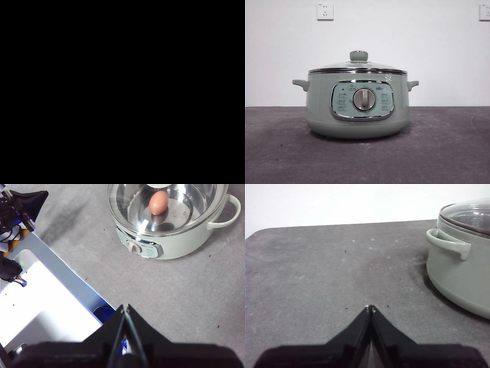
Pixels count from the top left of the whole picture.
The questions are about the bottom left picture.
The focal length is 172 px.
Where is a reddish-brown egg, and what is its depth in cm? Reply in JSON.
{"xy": [159, 202], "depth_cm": 40.7}
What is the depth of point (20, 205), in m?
0.403
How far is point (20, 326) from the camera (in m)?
0.483
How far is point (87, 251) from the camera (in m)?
0.515
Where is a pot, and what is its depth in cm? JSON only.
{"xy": [180, 237], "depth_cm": 33.0}
